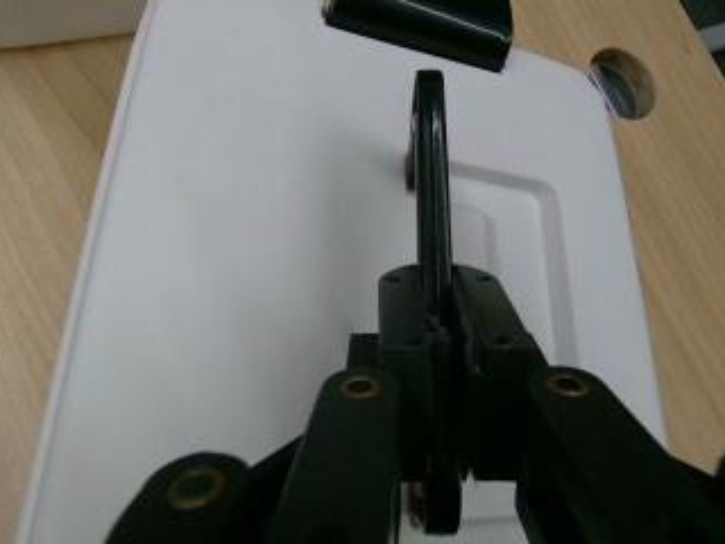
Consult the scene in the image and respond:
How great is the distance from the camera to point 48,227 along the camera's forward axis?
0.205m

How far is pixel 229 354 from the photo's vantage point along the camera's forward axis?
157mm

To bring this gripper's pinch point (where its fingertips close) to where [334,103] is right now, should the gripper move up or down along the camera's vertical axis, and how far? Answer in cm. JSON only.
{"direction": "up", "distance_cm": 7.5}

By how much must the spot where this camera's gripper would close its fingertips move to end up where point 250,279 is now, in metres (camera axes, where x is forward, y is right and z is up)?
(0.058, -0.054, 0.004)

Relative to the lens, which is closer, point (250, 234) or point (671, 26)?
point (250, 234)

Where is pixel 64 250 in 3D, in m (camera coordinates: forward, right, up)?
(0.205, -0.119, 0.009)

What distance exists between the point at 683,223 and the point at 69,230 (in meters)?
0.317

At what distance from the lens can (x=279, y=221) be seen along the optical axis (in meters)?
0.179

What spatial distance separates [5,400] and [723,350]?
1.129 feet

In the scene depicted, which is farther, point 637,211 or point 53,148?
point 637,211

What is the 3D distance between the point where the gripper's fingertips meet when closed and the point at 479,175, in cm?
11.1

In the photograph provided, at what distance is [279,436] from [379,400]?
9.2 centimetres

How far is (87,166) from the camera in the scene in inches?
8.42

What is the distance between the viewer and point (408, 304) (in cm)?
9.2

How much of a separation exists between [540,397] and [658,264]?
248mm

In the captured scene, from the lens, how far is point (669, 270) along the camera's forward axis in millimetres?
268

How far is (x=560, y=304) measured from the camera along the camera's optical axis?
0.193 meters

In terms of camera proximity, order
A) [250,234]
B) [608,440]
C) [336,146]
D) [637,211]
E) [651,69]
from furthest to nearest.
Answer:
[651,69]
[637,211]
[336,146]
[250,234]
[608,440]

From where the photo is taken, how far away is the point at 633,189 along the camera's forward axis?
0.906ft

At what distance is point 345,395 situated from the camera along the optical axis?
70 millimetres

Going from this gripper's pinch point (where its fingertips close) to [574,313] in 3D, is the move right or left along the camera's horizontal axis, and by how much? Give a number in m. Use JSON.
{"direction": "right", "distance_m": 0.068}

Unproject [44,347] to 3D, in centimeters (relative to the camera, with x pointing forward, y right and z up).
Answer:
(19.6, -12.2, -2.9)

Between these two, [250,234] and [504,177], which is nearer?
[250,234]

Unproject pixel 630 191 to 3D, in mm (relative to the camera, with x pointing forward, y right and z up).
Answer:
(276, 156, 47)

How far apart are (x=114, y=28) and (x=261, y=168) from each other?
0.328 ft

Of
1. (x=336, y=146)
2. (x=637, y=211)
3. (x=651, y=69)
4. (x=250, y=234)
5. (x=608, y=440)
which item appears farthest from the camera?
(x=651, y=69)
